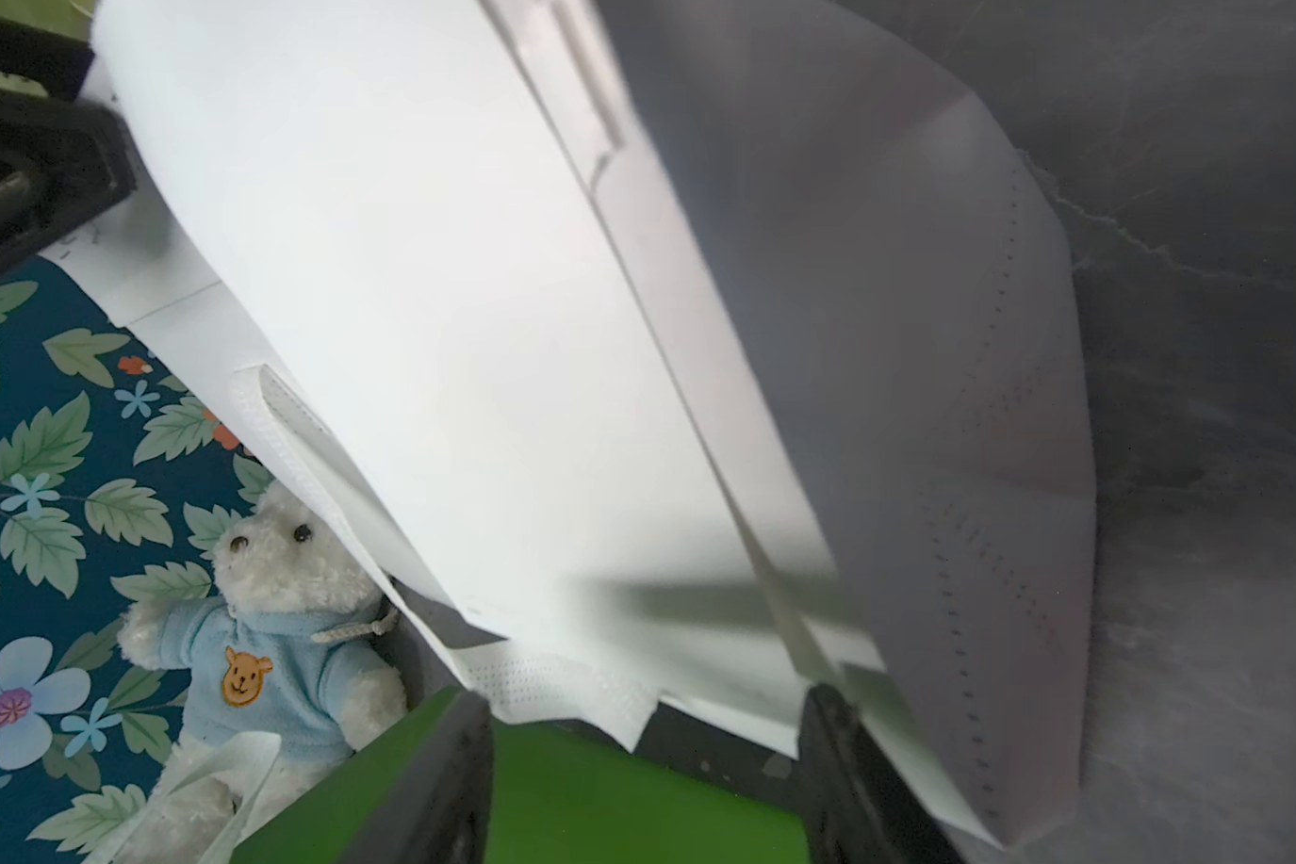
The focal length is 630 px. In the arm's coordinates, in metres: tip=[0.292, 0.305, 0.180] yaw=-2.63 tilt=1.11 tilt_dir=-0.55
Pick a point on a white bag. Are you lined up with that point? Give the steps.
White bag: pixel (628, 260)
Going straight down, the gripper lands at: (1001, 704)
Error right in the image ≈ 0.038 m (as if seen from straight overhead; perspective puts the point's pixel left of the landing spot)
Error up in the image ≈ 0.041 m
Image right, in the arm's axes = (cos(yaw), sin(yaw)) = (cos(-2.63), sin(-2.63)) = (-0.872, -0.490)
Image up, in the arm's axes = (-sin(yaw), cos(yaw)) = (0.490, -0.872)
Move = error right × image right + error up × image up = 0.038 × (-0.872, -0.490) + 0.041 × (0.490, -0.872) = (-0.013, -0.054) m
Goal = tip + move = (0.292, 0.305) + (-0.013, -0.054) = (0.279, 0.251) m
Length of the move = √((-0.013)² + (-0.054)²) = 0.056 m
Lined up (within 0.02 m)? 0.056 ≥ 0.02, so no
